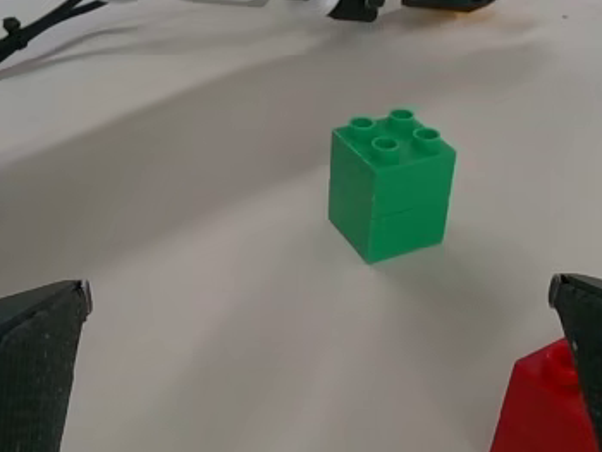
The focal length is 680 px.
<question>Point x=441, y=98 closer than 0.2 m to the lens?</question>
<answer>no</answer>
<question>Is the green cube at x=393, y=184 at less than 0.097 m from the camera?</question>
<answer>no</answer>
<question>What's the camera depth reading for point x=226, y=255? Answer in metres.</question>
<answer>0.250 m</answer>
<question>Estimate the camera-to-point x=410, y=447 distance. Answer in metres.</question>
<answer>0.181 m</answer>
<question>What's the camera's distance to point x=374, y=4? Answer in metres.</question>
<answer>0.410 m</answer>
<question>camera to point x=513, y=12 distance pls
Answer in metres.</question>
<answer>0.467 m</answer>
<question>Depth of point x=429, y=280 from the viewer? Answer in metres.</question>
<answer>0.238 m</answer>
